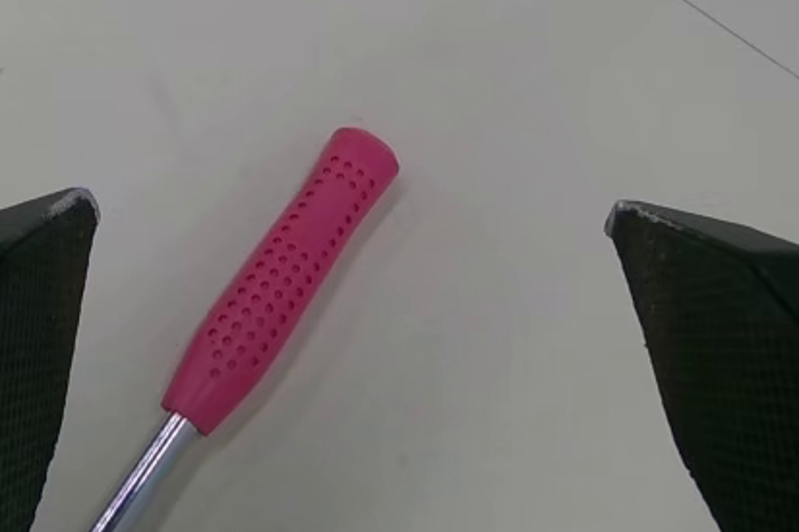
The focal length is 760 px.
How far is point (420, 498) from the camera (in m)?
0.204
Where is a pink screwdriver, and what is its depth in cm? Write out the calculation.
Position in the image: (250, 324)
Edges: (178, 368), (234, 405)
Size in the image = √((234 - 178)² + (405 - 368)²) = 67 px
Actual size ≈ 1.8 cm
Distance = focal length · actual size / size in the image = 760 · 1.8 / 67 = 20.4 cm
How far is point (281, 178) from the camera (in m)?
0.244
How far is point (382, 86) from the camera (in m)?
0.265
